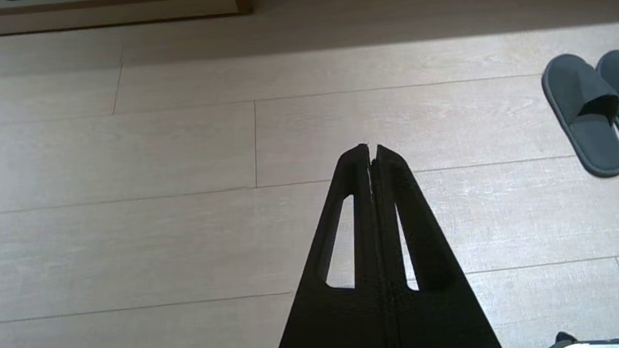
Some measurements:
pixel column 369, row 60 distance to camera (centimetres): 92
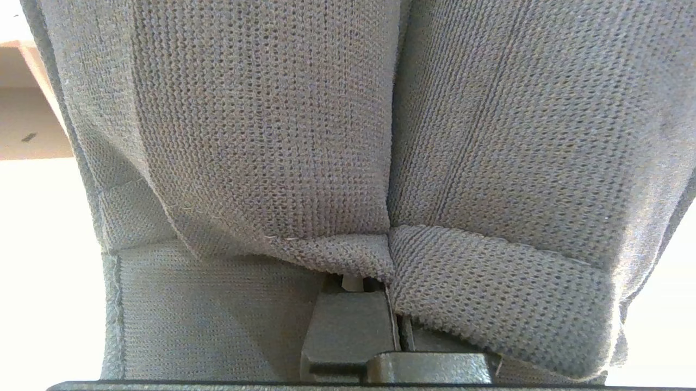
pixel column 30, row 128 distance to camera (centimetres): 111
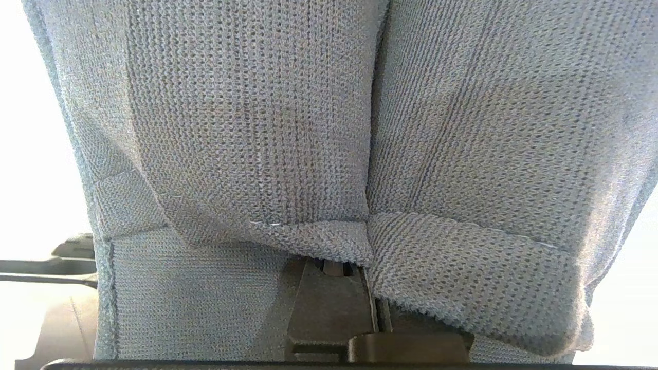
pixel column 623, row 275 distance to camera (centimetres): 57
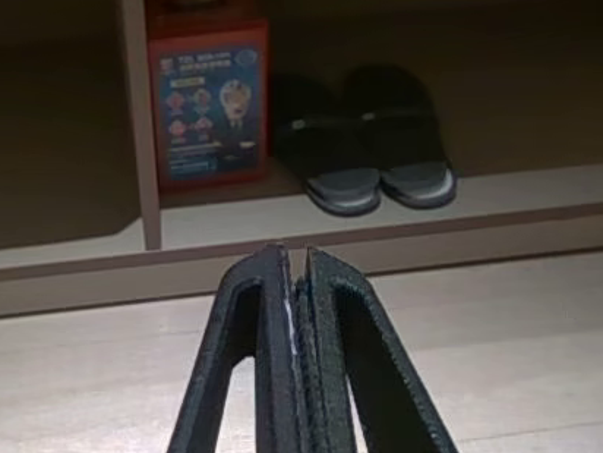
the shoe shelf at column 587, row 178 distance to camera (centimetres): 118
